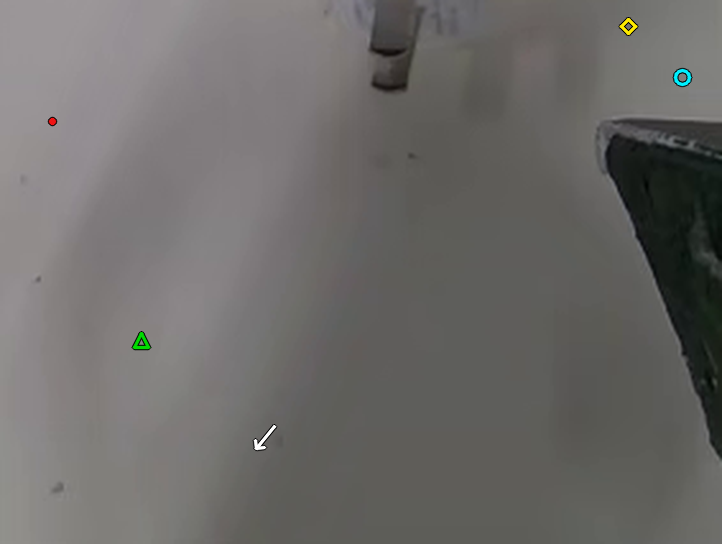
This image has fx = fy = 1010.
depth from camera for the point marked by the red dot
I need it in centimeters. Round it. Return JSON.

{"result_cm": 17}

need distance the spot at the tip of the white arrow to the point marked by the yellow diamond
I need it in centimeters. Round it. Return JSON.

{"result_cm": 8}

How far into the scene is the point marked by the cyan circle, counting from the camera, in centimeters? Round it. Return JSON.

{"result_cm": 15}

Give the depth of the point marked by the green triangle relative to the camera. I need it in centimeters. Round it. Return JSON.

{"result_cm": 16}

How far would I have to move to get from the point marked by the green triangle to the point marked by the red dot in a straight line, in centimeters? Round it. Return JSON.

{"result_cm": 4}

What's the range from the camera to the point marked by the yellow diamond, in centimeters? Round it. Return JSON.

{"result_cm": 16}

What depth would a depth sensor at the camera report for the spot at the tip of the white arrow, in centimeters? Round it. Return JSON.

{"result_cm": 15}

